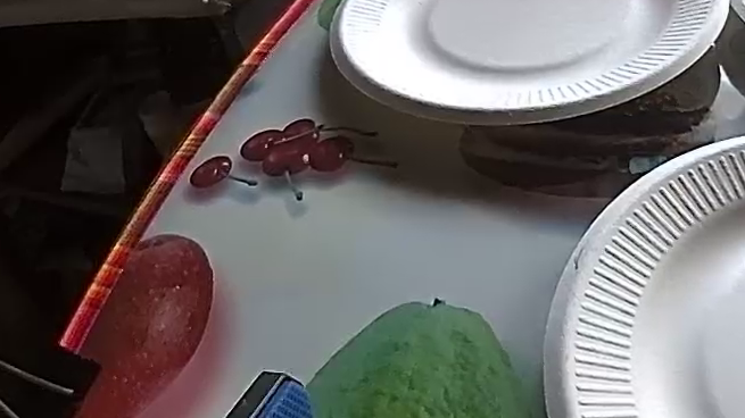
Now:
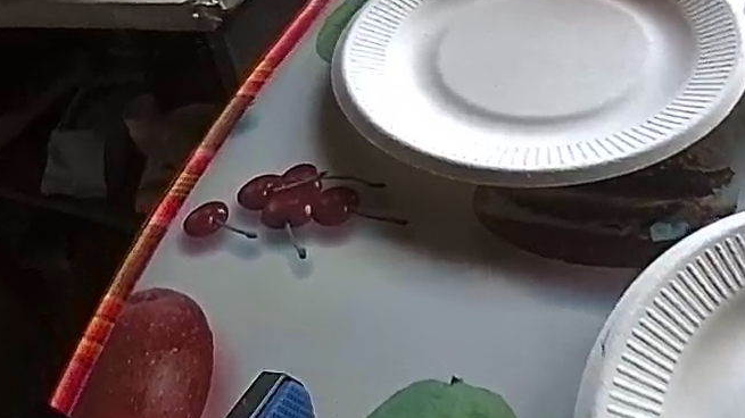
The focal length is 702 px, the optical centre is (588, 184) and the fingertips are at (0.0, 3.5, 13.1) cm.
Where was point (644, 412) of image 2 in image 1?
[616, 326]
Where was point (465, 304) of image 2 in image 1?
[450, 234]
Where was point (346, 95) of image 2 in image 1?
[342, 56]
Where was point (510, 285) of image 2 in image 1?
[493, 216]
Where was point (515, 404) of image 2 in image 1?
[494, 323]
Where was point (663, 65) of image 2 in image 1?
[643, 17]
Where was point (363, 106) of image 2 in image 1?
[358, 63]
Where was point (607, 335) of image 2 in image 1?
[580, 253]
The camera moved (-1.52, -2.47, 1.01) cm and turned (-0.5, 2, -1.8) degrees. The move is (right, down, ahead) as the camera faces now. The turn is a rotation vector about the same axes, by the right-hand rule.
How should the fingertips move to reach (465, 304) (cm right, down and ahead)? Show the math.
Same point in image 1: (450, 234)
Lens distortion: small
Corrected for the turn = (450, 234) rotated by (0.5, -2, 1.8) degrees = (423, 223)
Disparity in y = 223 − 304 = -81 px
Pixels from centre = 223 − 184 = 39 px
Depth = (focal length × move down − pixels from centre × move ahead) / disparity = (702 × (-2.47) − 39 × 1.01) / (-81) = (-1733.94 − 39.39) / (-81) = -1773.33 / (-81) = 21.9 cm
Right of the camera = (x − centre x) × depth / focal length = (465 − 588) × 21.9 / 702 = -3.8 cm
Down from the camera = (y − centre y) × depth / focal length = (304 − 184) × 21.9 / 702 = 3.7 cm
Offset = (right, down, depth) − fingertips = (-3.8, 3.7, 21.9) − (0.0, 3.5, 13.1) = (-3.8, 0.2, 8.8) cm
Would the fingertips close on that exact spot? no
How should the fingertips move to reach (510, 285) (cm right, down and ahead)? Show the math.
Same point in image 1: (493, 216)
Lens distortion: small
Corrected for the turn = (493, 216) rotated by (0.5, -2, 1.8) degrees = (467, 207)
Disparity in y = 207 − 285 = -78 px
Pixels from centre = 207 − 184 = 23 px
Depth = (focal length × move down − pixels from centre × move ahead) / disparity = (702 × (-2.47) − 23 × 1.01) / (-78) = (-1733.94 − 23.23) / (-78) = -1757.17 / (-78) = 22.5 cm
Right of the camera = (x − centre x) × depth / focal length = (510 − 588) × 22.5 / 702 = -2.5 cm
Down from the camera = (y − centre y) × depth / focal length = (285 − 184) × 22.5 / 702 = 3.2 cm
Offset = (right, down, depth) − fingertips = (-2.5, 3.2, 22.5) − (0.0, 3.5, 13.1) = (-2.5, -0.3, 9.4) cm
Would the fingertips close on that exact spot? no
